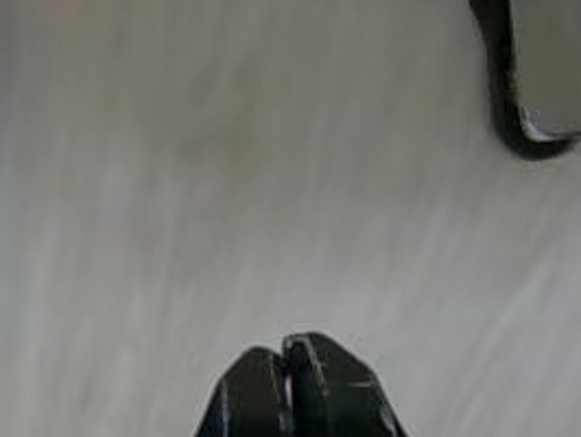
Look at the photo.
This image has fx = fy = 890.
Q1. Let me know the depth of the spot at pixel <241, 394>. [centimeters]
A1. 8.6 cm

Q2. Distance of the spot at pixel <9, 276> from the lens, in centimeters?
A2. 63.3 cm

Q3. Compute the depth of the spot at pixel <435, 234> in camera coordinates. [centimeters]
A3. 61.1 cm

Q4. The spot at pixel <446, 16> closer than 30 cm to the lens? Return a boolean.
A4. false

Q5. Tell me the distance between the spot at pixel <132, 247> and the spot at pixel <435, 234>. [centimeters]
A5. 21.0 cm

